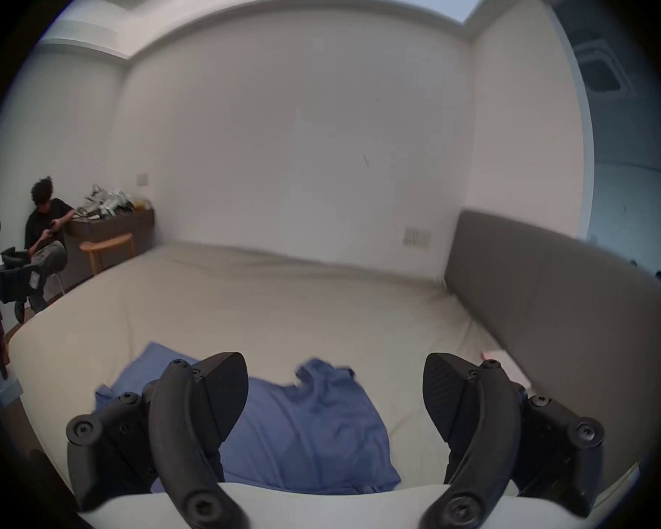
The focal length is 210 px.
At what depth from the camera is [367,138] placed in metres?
1.066

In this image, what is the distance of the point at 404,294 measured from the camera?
103.3 cm

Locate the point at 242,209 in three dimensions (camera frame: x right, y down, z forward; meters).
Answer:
(-0.579, -0.355, 1.258)

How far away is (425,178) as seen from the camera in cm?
111.6

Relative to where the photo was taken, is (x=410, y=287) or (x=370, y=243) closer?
(x=410, y=287)

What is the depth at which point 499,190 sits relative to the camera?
0.792 metres

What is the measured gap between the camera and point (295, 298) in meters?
0.878

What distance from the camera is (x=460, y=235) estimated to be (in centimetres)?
110.0

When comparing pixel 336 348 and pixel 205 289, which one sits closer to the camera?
pixel 336 348

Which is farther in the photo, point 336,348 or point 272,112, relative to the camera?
point 272,112

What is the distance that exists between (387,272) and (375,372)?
2.739 ft

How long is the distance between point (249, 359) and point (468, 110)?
1756 mm

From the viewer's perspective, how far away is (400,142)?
3.465ft

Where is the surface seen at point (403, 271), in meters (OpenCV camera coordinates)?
(0.482, 0.045, 1.323)

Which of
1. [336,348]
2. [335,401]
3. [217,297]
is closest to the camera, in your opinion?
[335,401]

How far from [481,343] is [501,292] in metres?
0.236

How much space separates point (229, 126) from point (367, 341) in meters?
1.456

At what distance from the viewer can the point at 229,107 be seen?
1.016 meters

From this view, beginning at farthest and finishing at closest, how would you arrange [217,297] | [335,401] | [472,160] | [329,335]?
[472,160], [217,297], [329,335], [335,401]

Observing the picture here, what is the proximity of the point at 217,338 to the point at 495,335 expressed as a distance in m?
1.075

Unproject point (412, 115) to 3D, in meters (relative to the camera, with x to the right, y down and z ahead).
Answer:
(0.491, -0.906, 0.986)

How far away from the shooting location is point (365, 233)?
1.262 metres

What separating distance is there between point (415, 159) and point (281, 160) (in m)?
0.805
